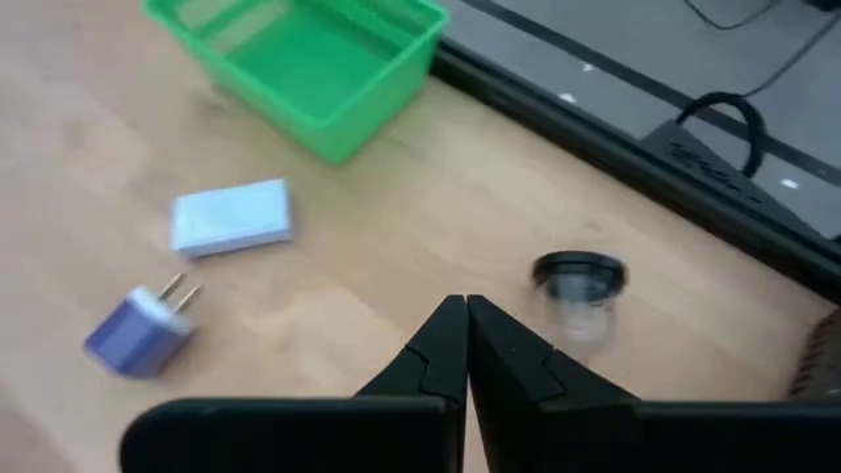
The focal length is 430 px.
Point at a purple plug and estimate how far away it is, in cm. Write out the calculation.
Location: (138, 327)
Opposite edges: (124, 300), (177, 351)
Apparent size = √((177 - 124)² + (351 - 300)²) = 74 px
Real size ≈ 3.4 cm
Depth = focal length · real size / apparent size = 430 · 3.4 / 74 = 19.8 cm
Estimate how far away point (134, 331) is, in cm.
19.4
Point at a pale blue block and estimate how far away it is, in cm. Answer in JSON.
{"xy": [233, 216], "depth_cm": 23.5}
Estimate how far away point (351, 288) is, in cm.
23.6
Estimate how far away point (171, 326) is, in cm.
20.0
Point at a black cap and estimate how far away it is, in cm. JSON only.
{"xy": [577, 284], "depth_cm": 20.1}
